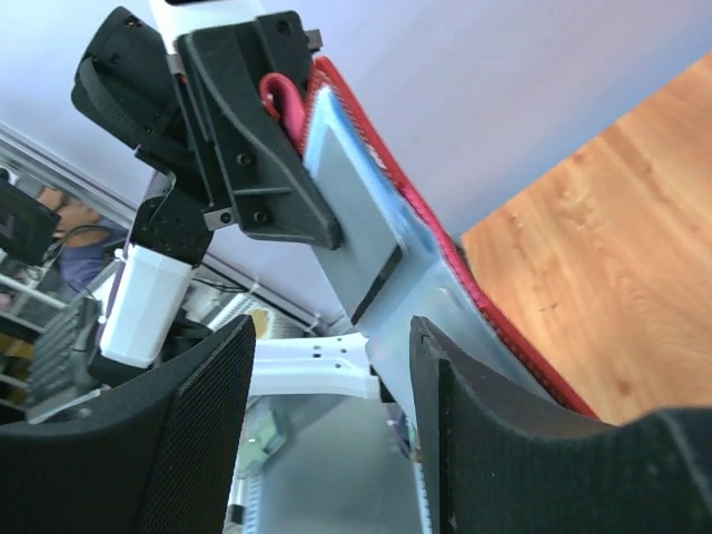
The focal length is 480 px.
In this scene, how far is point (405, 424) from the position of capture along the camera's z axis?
2.095 ft

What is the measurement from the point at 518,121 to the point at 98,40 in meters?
0.56

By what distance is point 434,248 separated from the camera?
0.15m

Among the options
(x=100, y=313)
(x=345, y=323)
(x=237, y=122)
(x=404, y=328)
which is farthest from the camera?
(x=345, y=323)

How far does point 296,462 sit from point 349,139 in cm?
73.1

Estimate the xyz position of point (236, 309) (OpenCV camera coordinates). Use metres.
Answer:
(-0.217, 0.077, 0.867)

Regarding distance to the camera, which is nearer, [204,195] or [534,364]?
[534,364]

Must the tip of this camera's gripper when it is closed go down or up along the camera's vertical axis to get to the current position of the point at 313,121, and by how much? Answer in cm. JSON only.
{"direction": "up", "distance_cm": 7.0}

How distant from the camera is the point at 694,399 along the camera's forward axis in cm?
40.9

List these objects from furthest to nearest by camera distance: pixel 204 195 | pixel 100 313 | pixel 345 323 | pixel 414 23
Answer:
1. pixel 345 323
2. pixel 100 313
3. pixel 414 23
4. pixel 204 195

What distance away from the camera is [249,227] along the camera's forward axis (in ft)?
0.80

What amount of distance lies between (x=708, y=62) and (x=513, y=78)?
0.23 meters

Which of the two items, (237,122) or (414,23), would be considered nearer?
(237,122)

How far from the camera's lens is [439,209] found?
77.4 cm

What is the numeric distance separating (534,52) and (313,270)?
0.48 metres

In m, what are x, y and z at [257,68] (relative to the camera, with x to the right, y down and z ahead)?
(-0.046, -0.093, 0.223)

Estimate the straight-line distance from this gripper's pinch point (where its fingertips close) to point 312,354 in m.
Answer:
0.38

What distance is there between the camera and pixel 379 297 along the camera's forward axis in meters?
0.18

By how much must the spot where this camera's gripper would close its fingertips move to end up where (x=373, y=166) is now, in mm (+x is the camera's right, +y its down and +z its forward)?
(13, -51, 4)

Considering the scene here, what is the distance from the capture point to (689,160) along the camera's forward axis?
531 mm

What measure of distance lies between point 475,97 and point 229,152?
1.677 feet

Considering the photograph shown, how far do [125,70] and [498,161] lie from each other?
56.5cm

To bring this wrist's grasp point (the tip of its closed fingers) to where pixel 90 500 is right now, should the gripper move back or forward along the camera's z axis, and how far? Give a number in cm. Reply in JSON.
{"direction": "back", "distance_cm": 9.2}

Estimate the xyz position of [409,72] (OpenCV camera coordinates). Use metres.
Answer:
(0.071, -0.257, 0.631)

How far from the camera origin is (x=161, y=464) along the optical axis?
0.244 feet

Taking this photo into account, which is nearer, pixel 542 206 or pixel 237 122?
pixel 237 122

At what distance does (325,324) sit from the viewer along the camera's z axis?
36.04 inches
